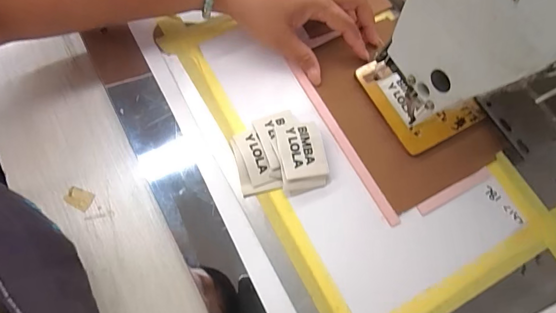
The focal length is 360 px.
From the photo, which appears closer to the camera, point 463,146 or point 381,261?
point 381,261

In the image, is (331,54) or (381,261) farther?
(331,54)

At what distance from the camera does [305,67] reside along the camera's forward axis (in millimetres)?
363

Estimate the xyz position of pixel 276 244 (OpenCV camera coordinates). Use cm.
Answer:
(-0.2, 7.6, 31.0)

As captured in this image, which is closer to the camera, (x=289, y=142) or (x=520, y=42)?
(x=520, y=42)

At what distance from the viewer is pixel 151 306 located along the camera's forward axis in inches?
12.11

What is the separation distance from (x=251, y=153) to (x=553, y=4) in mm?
232

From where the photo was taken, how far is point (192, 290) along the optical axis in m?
0.314

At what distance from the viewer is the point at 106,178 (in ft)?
1.122

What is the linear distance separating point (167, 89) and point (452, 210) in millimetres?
295

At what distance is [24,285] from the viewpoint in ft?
0.630

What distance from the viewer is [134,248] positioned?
0.323m

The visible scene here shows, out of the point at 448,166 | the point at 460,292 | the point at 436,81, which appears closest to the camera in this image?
the point at 436,81

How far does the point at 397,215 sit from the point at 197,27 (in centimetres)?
28.2

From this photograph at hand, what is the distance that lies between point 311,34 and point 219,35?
0.322ft

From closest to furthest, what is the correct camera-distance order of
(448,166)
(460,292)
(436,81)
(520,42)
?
(520,42) → (436,81) → (460,292) → (448,166)

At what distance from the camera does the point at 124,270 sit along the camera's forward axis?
0.315m

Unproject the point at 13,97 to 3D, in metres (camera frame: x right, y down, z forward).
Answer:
(-0.265, -0.060, 0.361)

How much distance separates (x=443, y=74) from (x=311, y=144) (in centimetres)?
12.5

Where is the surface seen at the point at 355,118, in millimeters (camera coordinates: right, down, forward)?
(78, -39, 364)

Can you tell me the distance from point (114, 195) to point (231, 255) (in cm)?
12.7

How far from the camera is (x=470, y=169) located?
1.138ft

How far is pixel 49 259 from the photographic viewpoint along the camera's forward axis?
0.231 meters
